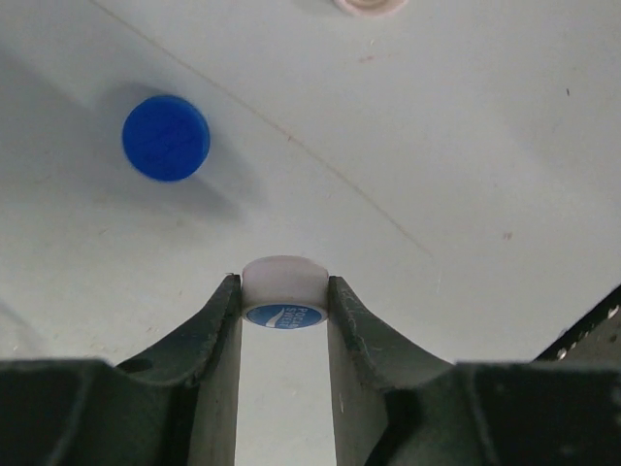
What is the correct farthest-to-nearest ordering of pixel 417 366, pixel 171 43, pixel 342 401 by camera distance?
pixel 171 43, pixel 342 401, pixel 417 366

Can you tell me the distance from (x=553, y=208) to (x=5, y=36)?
226 millimetres

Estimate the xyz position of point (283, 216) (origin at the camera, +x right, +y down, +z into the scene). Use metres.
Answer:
(-0.011, -0.007, 0.175)

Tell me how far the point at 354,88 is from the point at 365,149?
2.4 centimetres

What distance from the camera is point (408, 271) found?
0.639 ft

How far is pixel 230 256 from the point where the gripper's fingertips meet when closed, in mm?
41

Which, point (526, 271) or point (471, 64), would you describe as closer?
point (471, 64)

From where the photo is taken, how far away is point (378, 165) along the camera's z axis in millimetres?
172

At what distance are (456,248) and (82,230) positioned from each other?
0.162m

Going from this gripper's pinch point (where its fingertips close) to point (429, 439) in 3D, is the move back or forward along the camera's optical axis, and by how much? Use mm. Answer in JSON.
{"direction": "back", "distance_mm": 98}

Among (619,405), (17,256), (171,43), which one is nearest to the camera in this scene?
(619,405)

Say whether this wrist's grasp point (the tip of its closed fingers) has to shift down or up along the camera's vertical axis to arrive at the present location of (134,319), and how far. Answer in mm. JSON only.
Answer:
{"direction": "down", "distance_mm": 21}

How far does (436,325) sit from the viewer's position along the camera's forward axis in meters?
0.210

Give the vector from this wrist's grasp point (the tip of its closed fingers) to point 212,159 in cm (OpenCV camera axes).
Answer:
(-3.0, -4.7, 1.2)

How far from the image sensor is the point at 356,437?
81 millimetres

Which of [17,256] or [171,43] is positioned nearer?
[171,43]

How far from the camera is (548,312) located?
21.6cm

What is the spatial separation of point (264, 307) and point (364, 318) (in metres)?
0.036

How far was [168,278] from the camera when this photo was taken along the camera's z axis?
17.9 centimetres

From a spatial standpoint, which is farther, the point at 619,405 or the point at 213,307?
the point at 213,307

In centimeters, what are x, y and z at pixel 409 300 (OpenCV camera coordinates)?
(4.7, 3.2, 20.1)

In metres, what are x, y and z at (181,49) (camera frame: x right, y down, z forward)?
(-0.045, -0.065, 0.144)

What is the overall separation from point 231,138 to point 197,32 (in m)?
0.038

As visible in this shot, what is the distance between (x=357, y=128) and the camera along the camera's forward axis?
0.164 metres

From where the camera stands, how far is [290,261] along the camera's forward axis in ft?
0.433

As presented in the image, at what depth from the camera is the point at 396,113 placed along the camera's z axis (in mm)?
164

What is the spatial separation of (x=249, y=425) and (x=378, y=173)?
14.9cm
